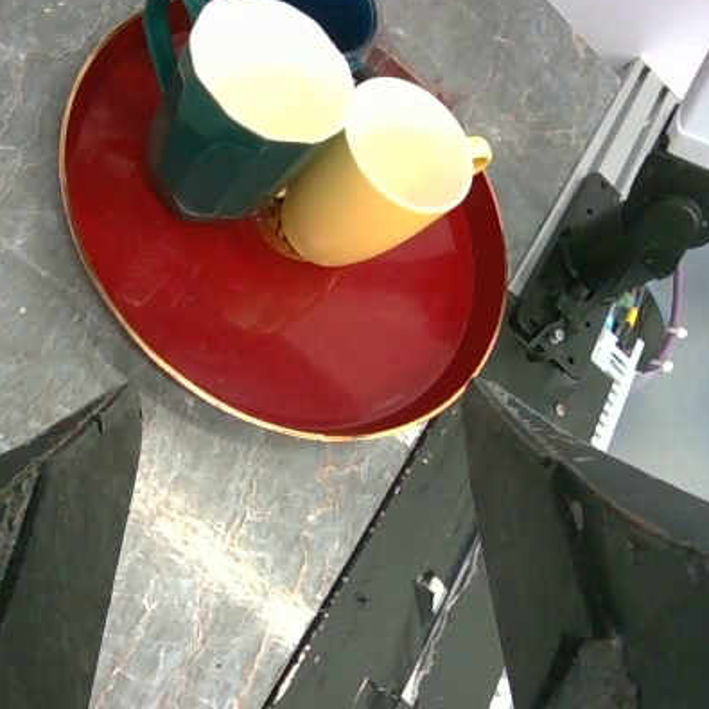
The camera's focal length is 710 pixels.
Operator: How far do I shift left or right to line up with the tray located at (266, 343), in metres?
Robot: From here, 0.023 m left.
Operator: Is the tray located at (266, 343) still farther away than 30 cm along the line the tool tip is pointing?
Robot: no
